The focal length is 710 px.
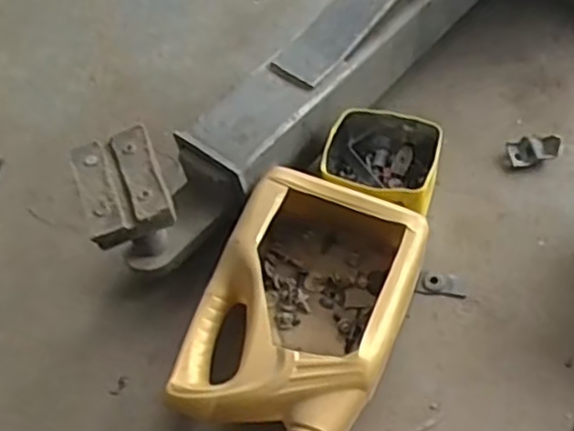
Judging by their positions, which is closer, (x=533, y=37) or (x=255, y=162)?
(x=255, y=162)

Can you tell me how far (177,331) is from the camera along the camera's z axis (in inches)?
32.02

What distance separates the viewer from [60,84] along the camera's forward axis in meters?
1.085

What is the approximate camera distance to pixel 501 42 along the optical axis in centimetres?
105.4

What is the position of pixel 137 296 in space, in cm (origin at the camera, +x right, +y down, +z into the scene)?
(-16.9, 9.3, 83.6)

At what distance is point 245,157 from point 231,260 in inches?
4.69

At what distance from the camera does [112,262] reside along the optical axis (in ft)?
2.834

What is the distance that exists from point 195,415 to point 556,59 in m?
0.727

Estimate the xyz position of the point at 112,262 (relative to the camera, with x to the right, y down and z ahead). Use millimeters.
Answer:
(-202, 56, 864)

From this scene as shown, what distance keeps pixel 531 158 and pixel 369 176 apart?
0.727 ft

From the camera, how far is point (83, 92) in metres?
1.079

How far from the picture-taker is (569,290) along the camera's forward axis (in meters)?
0.808

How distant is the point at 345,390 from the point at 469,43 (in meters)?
0.610

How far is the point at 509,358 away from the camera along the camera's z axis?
774 millimetres

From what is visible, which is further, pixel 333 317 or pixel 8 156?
pixel 8 156

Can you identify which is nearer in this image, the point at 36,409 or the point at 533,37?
the point at 36,409

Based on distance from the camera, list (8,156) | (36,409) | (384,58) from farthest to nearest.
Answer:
1. (8,156)
2. (384,58)
3. (36,409)

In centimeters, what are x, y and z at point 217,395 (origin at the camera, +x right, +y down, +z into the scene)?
(-6.6, 17.7, 70.0)

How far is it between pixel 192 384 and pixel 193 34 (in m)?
0.603

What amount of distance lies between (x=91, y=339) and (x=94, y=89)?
414 millimetres

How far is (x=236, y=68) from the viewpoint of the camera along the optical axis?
1102mm

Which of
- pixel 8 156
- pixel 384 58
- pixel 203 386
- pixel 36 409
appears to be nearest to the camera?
pixel 203 386

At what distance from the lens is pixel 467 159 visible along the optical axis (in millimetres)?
931
